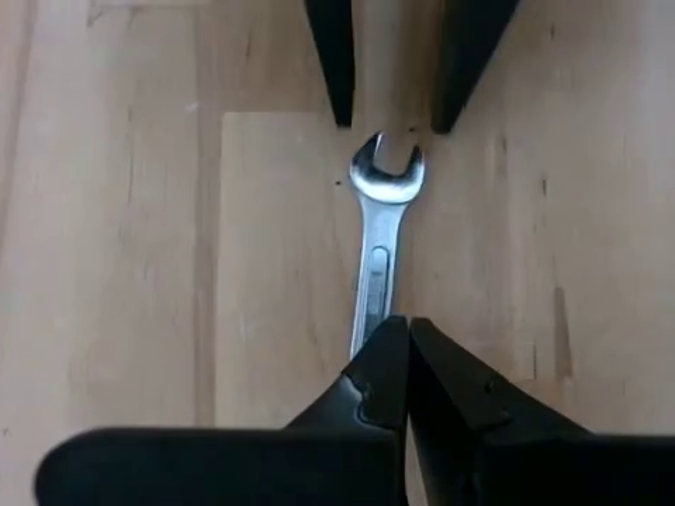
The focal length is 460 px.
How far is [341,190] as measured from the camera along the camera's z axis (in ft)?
0.46

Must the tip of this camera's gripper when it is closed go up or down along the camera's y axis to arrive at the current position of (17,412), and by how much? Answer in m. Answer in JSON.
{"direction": "down", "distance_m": 0.029}

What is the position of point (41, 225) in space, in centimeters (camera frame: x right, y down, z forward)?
(-9.2, -0.9, 14.6)

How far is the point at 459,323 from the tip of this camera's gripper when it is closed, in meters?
0.03

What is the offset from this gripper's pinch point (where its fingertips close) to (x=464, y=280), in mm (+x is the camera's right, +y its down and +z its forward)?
(21, -11, 26)

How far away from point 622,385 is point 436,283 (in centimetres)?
6.3

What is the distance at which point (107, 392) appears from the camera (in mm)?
139

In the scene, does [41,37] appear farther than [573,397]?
Yes

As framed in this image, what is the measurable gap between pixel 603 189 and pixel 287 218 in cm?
9.8

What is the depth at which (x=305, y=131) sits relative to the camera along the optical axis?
0.468 ft

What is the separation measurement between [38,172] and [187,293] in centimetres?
6.2

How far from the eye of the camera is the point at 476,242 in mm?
135

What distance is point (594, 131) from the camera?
0.14 metres

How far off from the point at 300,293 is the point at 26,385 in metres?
0.09

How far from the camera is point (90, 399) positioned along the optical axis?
0.457ft

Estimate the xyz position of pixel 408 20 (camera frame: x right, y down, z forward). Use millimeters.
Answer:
(23, -75, 143)

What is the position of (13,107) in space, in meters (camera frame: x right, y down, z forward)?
(-0.104, -0.047, 0.151)

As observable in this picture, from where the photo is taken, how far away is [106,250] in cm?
14.4

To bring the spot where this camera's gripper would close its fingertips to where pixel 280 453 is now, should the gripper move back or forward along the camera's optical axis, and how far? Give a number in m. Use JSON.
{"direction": "back", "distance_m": 0.074}

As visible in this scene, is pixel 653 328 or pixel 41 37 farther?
pixel 41 37

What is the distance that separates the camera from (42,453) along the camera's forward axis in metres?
0.14

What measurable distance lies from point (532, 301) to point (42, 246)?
15.2 centimetres

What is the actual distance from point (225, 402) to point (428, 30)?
0.13 m

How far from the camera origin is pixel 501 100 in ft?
0.46
